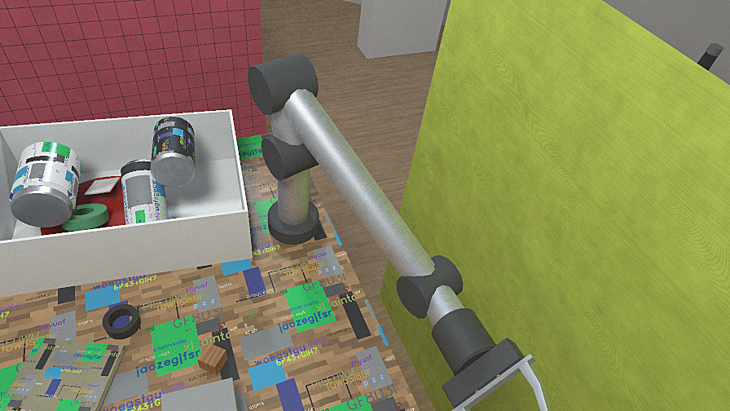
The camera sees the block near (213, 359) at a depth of 66.9 centimetres.
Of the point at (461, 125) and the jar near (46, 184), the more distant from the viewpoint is the point at (461, 125).
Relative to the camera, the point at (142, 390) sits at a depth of 65.7 centimetres.
